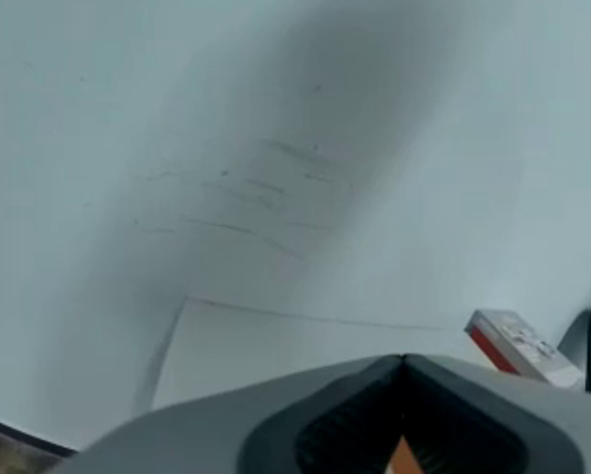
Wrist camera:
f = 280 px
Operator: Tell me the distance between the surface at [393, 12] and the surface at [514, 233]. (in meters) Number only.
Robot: 0.534
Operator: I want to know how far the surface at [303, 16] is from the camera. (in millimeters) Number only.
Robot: 345
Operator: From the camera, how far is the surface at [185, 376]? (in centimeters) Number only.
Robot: 39.7
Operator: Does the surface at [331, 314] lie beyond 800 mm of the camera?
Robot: No
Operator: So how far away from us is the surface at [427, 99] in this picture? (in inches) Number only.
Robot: 15.6
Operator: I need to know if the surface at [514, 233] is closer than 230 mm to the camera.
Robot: No
